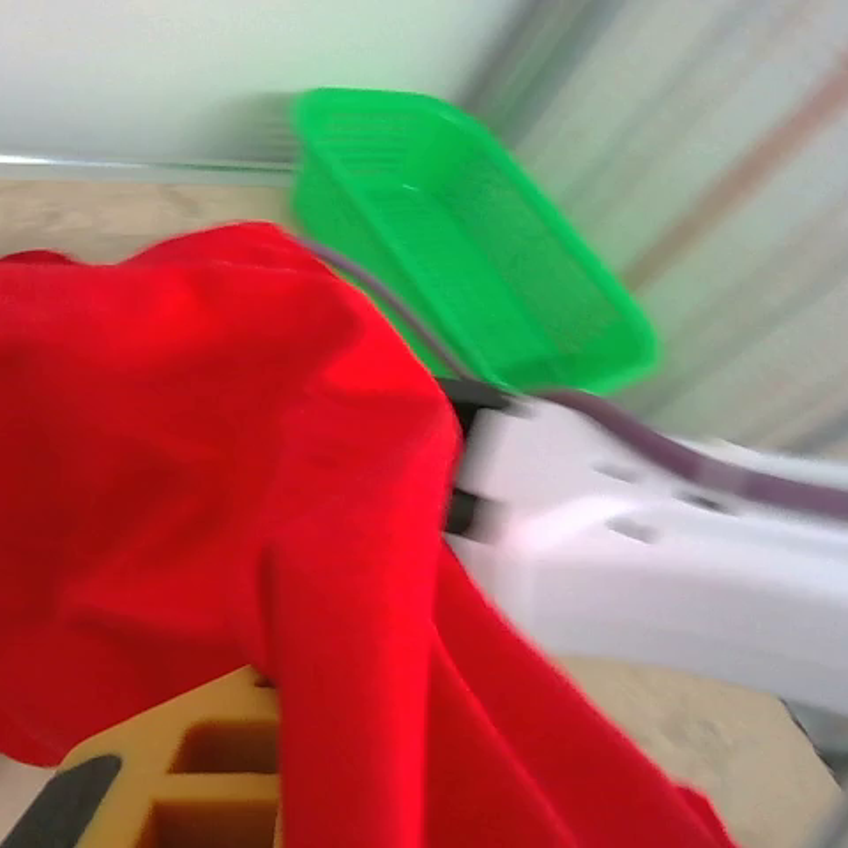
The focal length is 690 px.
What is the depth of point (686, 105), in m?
0.648
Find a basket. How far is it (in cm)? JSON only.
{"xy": [408, 186], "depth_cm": 78.6}
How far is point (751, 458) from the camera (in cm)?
19.0
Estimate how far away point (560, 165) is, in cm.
76.0
